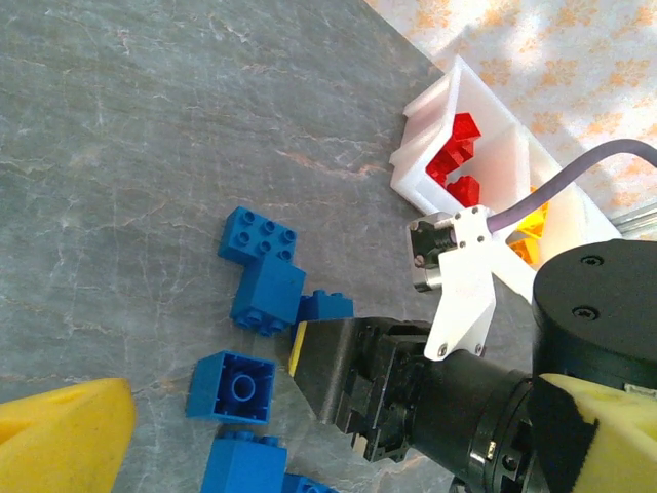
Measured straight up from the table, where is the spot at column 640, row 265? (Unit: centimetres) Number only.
20.8
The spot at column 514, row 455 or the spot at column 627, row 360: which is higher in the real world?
spot at column 627, row 360
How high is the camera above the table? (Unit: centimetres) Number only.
24.4
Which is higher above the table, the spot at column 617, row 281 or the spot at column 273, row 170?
spot at column 617, row 281
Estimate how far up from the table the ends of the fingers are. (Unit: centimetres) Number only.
16.4
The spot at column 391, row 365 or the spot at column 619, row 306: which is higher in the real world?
spot at column 619, row 306
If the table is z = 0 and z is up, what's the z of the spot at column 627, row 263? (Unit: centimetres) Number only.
20.5
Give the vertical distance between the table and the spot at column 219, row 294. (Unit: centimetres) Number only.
0.0
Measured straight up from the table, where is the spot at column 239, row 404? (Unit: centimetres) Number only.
3.3
